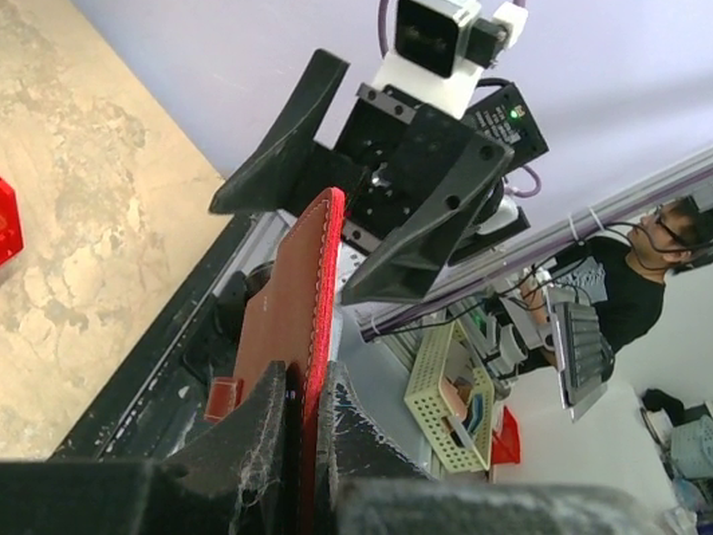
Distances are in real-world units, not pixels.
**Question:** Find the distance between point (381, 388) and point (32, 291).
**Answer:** Approx. 0.624 metres

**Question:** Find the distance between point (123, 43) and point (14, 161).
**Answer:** Approx. 0.342 metres

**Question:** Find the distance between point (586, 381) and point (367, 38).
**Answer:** Approx. 0.613 metres

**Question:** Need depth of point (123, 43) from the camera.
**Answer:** Approx. 0.798 metres

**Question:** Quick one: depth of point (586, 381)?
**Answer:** Approx. 0.817 metres

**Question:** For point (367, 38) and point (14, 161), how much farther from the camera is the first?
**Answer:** Approx. 0.203 metres

